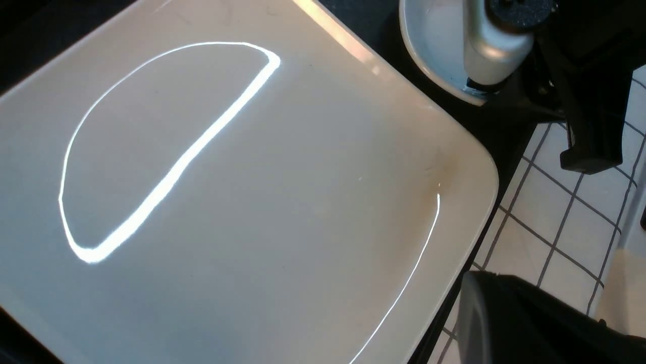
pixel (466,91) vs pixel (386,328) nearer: pixel (386,328)
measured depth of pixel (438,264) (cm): 26.8
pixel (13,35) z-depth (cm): 25.0
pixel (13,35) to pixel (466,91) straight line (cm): 26.9
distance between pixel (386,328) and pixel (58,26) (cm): 25.0
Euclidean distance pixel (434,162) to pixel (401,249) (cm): 6.2
